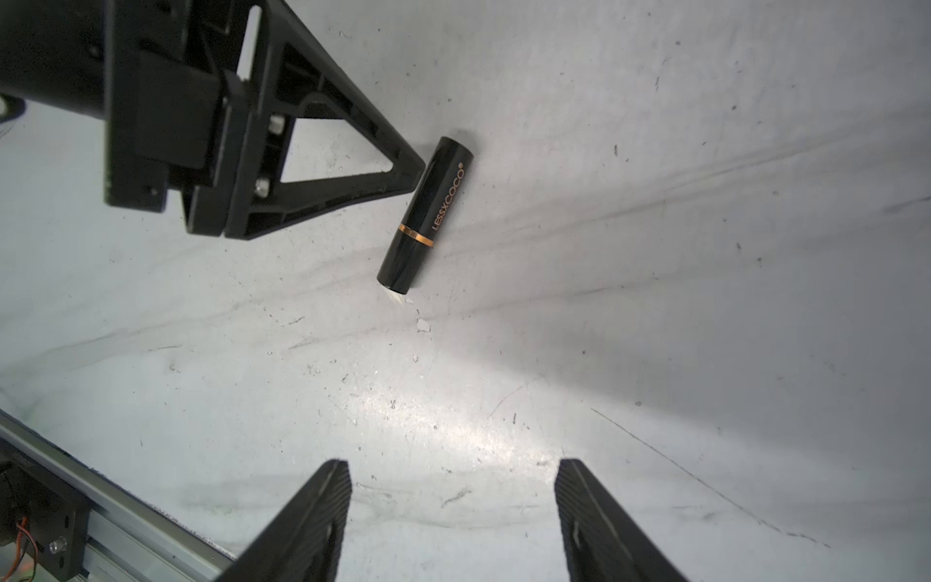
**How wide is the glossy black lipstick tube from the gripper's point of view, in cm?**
2.0 centimeters

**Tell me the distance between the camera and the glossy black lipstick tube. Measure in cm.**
17.0 centimeters

